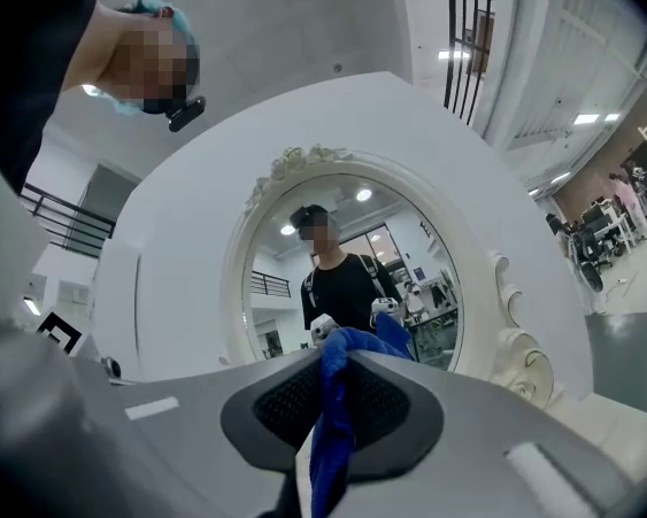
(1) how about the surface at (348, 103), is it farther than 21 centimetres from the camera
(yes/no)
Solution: yes
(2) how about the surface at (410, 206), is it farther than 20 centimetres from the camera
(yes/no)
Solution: yes
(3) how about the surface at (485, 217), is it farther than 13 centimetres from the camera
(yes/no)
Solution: yes
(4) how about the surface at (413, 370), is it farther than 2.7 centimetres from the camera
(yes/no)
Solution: yes
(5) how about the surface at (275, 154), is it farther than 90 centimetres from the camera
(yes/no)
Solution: no
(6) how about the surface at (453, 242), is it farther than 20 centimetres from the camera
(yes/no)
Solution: yes
